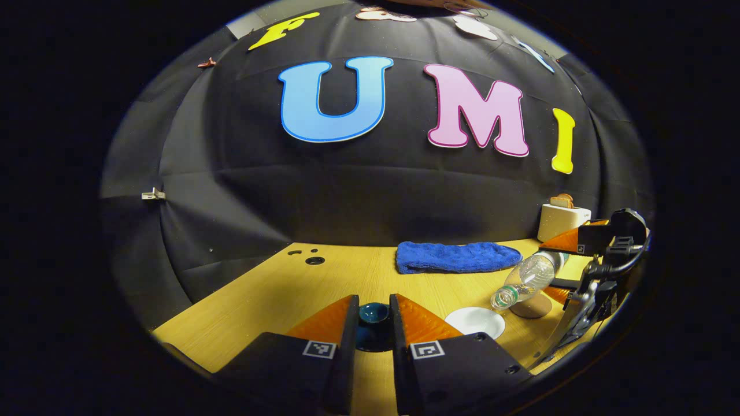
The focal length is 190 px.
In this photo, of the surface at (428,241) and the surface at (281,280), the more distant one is the surface at (428,241).
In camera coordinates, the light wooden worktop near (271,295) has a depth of 27 cm.
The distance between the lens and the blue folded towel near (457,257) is 42 cm.
